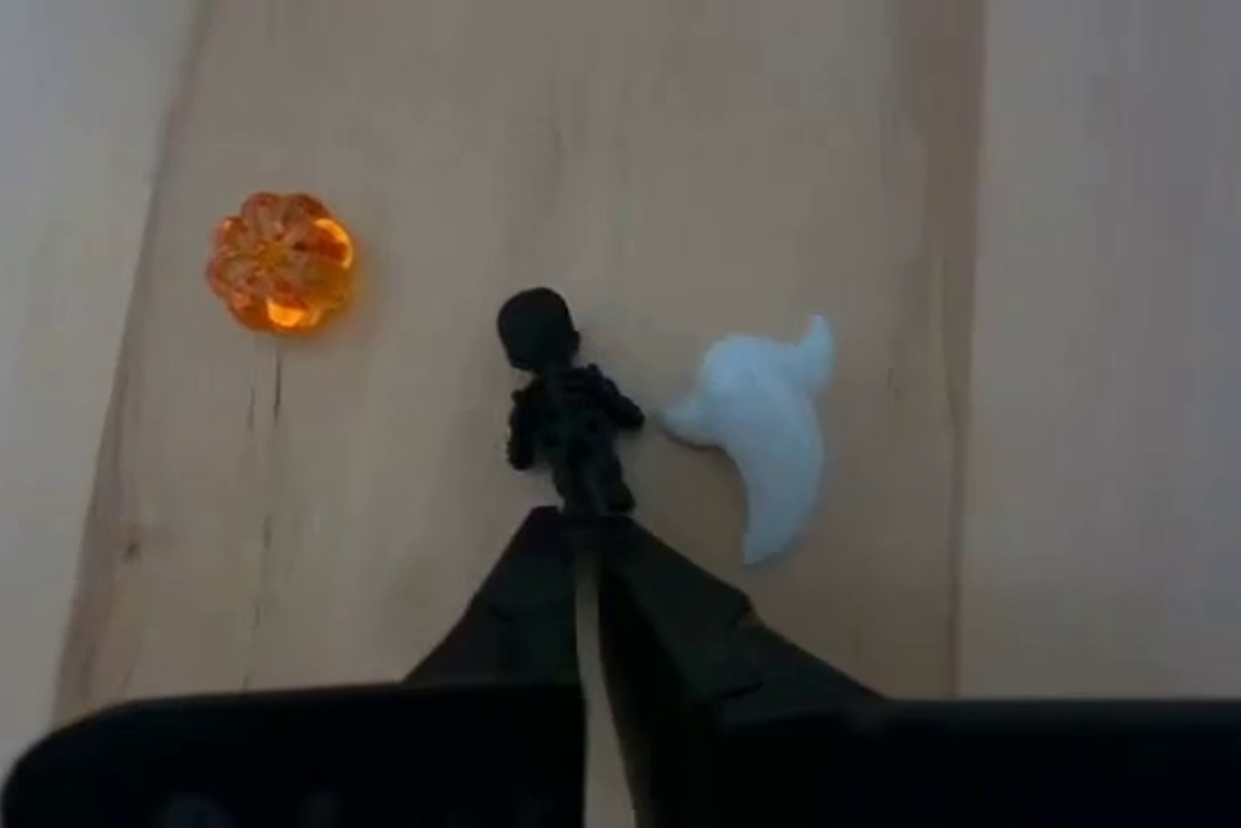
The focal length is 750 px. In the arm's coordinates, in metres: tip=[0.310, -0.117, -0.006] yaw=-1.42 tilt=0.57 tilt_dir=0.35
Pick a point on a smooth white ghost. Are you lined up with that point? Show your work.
Smooth white ghost: pixel (761, 431)
Where the gripper would land: (616, 550)
Error right in the picture ≈ 0.022 m
Error up in the picture ≈ 0.017 m
Picture right, in the arm's axes = (cos(yaw), sin(yaw)) = (cos(-1.42), sin(-1.42)) = (0.150, -0.989)
Picture up, in the arm's axes = (-sin(yaw), cos(yaw)) = (0.989, 0.150)
Move = error right × picture right + error up × picture up = 0.022 × (0.150, -0.989) + 0.017 × (0.989, 0.150) = (0.020, -0.019) m
Target = tip + move = (0.310, -0.117) + (0.020, -0.019) = (0.330, -0.136) m
Distance to move = √(0.020² + (-0.019)²) = 0.028 m
Lined up (within 0.02 m)? 0.028 ≥ 0.02, so no
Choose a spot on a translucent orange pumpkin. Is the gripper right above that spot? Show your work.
Translucent orange pumpkin: pixel (283, 258)
Where the gripper would land: (616, 550)
Error right in the picture ≈ -0.051 m
Error up in the picture ≈ 0.046 m
Picture right, in the arm's axes = (cos(yaw), sin(yaw)) = (cos(-1.42), sin(-1.42)) = (0.150, -0.989)
Picture up, in the arm's axes = (-sin(yaw), cos(yaw)) = (0.989, 0.150)
Move = error right × picture right + error up × picture up = -0.051 × (0.150, -0.989) + 0.046 × (0.989, 0.150) = (0.038, 0.057) m
Target = tip + move = (0.310, -0.117) + (0.038, 0.057) = (0.348, -0.060) m
Distance to move = √(0.038² + 0.057²) = 0.069 m
Lined up (within 0.02 m)? 0.069 ≥ 0.02, so no
